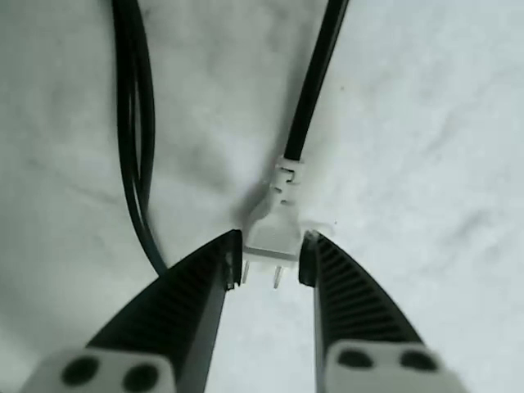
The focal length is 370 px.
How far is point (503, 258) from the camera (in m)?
0.141
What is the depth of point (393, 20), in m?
0.102
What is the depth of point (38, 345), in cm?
18.5
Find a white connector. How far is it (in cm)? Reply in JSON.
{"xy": [273, 235], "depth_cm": 12.6}
